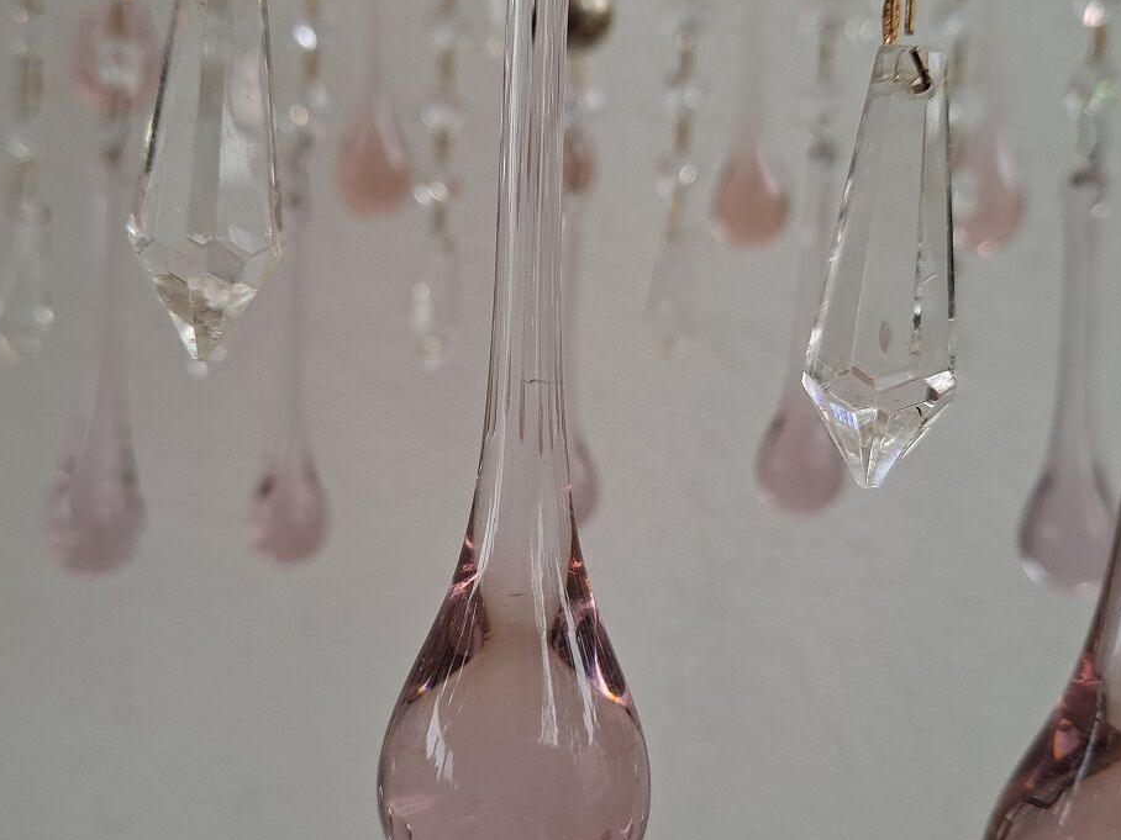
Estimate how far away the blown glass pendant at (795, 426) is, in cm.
40.9
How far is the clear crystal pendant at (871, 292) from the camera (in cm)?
13.9
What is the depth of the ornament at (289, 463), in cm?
41.3
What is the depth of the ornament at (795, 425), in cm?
40.9
